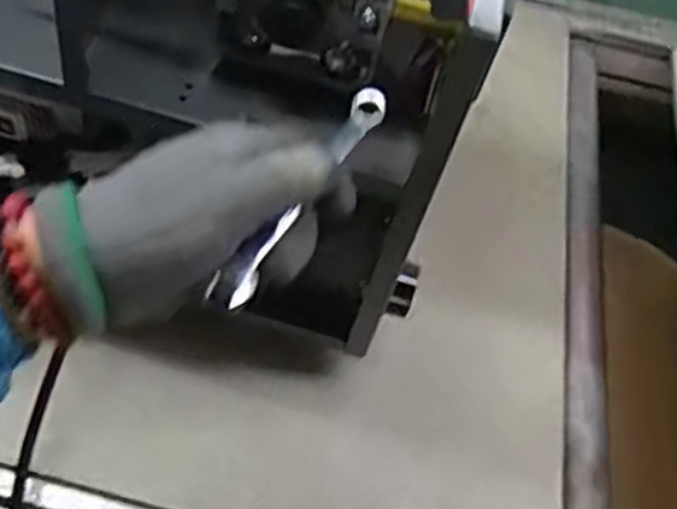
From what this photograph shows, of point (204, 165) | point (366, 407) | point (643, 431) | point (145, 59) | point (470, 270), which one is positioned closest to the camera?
point (204, 165)

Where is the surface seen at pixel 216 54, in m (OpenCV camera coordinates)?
(-0.068, -0.111, 0.435)

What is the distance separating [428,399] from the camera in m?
0.580

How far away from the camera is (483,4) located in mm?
325

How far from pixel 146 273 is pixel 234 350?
0.254m

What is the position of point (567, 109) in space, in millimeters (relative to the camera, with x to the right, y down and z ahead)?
(231, -147, 814)

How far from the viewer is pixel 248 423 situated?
54.7 centimetres

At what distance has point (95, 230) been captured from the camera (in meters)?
0.304

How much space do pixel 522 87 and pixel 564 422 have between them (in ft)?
1.178

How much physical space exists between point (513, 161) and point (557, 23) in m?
0.238

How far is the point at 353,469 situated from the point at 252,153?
28.7cm

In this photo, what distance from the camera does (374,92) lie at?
1.249ft

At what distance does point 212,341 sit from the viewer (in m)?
0.559

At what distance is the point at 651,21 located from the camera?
2.927 ft

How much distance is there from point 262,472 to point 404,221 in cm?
20.9

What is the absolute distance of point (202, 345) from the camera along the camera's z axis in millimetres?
557

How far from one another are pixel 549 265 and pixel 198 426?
313 mm

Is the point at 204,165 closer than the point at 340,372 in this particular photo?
Yes

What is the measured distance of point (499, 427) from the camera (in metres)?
0.584

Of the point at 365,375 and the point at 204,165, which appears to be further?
the point at 365,375

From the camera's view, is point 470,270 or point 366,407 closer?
point 366,407

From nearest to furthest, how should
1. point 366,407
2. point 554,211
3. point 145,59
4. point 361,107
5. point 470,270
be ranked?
point 361,107
point 145,59
point 366,407
point 470,270
point 554,211

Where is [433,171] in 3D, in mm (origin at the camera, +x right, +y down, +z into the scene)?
(47, -42, 403)
